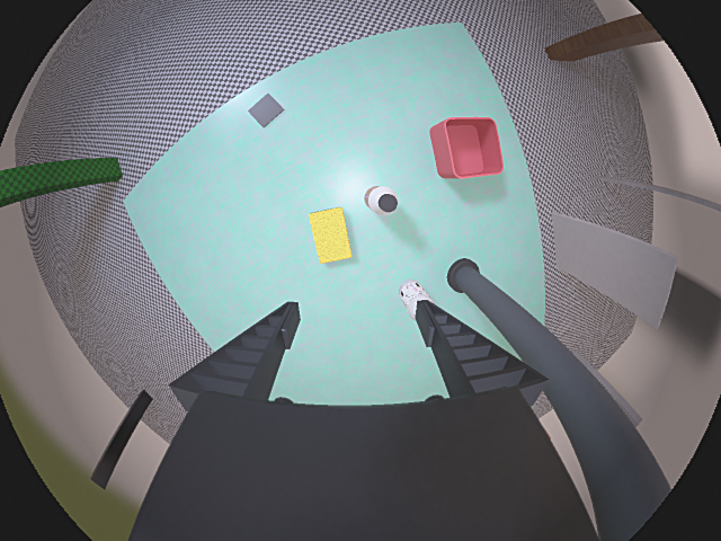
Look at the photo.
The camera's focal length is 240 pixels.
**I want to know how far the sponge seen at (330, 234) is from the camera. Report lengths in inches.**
roughly 19.3 in

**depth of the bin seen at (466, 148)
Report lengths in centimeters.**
roughly 46.3 cm

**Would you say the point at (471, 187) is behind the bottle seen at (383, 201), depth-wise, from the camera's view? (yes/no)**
yes

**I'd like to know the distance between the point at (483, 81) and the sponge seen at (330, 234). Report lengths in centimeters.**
roughly 54.9 cm

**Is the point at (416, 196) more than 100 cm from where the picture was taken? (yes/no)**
no

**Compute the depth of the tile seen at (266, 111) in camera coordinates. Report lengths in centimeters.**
roughly 40.0 cm

